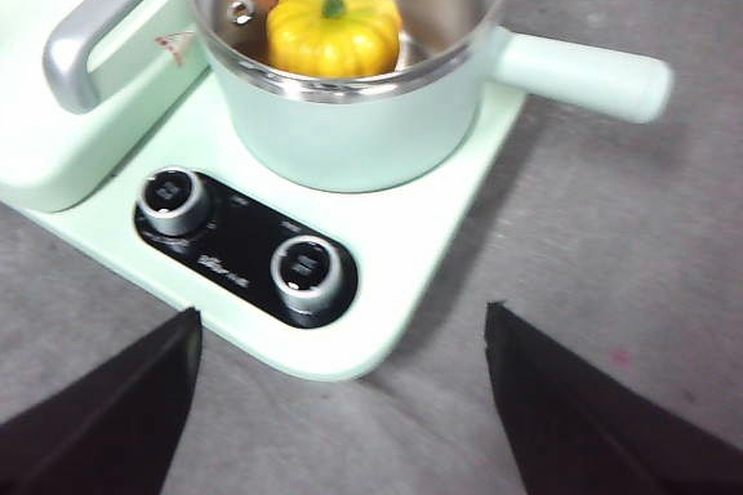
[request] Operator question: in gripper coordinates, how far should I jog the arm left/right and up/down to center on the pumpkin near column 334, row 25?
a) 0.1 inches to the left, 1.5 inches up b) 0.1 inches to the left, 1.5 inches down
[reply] a
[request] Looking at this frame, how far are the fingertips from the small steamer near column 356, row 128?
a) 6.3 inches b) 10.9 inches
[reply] a
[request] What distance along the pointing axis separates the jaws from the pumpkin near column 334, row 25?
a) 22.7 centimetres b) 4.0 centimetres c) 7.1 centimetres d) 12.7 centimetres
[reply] a
